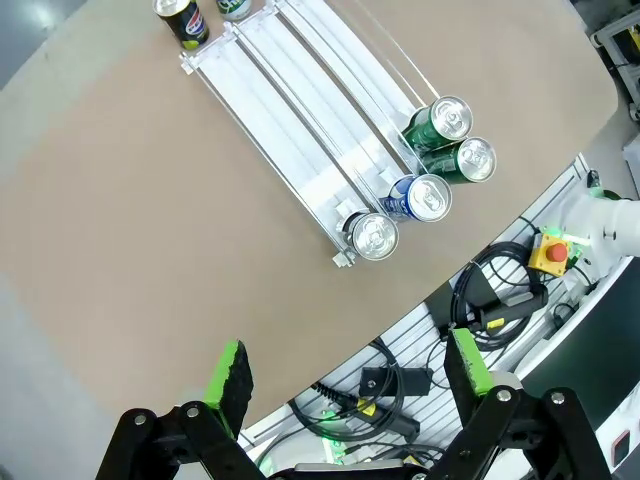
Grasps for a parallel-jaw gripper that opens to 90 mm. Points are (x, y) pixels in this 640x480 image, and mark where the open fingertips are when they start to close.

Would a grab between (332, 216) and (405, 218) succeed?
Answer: No

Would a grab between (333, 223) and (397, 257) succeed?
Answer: Yes

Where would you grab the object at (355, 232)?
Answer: [[359, 263], [378, 204]]

